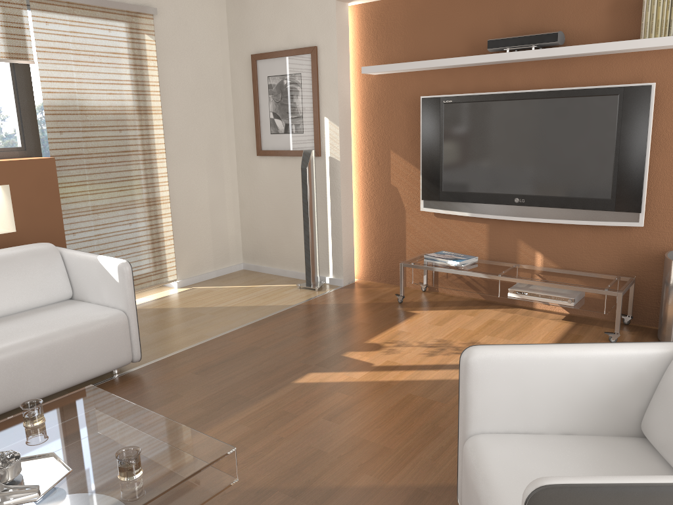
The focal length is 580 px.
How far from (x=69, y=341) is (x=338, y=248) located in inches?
97.5

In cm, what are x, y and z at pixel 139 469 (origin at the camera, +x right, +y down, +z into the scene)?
(-62, 69, 185)

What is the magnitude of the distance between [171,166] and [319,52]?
1.56 metres

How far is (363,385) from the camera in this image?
10.2 feet

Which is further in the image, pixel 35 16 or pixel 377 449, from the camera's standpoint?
pixel 35 16

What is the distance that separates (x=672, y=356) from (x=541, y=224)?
2429 mm

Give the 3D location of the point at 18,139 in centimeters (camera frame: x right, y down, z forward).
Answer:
(-228, -81, 417)

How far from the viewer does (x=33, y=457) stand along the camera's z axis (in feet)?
6.44

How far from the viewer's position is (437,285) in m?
4.31

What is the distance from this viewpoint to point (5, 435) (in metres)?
2.12

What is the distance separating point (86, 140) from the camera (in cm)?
431

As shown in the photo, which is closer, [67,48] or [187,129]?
[67,48]

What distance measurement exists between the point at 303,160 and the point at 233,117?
109 cm

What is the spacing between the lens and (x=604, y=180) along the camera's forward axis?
3.77 m

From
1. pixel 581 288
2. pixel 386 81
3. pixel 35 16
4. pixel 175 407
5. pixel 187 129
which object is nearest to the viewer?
pixel 175 407

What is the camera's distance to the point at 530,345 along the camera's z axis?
186 cm

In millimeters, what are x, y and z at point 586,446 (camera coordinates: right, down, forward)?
(774, 599, 1805)

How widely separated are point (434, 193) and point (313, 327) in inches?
56.1

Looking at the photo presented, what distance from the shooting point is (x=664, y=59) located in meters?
3.52

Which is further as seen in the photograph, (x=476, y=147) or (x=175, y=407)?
(x=476, y=147)

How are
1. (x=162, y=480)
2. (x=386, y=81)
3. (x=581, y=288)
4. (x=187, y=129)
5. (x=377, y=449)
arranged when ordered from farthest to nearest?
(x=187, y=129) → (x=386, y=81) → (x=581, y=288) → (x=377, y=449) → (x=162, y=480)

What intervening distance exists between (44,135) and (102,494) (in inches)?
132

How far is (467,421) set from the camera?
1.90 meters
